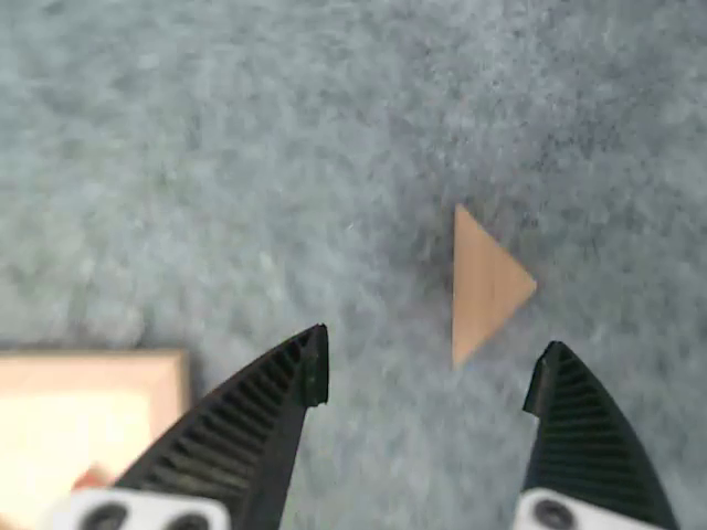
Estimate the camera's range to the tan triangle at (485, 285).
Roughly 15.3cm.
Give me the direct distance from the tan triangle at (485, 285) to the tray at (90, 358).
~12.5cm
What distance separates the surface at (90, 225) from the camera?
The surface at (90, 225) sits about 15.8cm away.
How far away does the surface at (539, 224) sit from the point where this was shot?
Around 16.0cm.
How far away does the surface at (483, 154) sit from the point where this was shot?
The depth is 15.7cm.
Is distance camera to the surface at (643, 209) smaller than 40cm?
yes
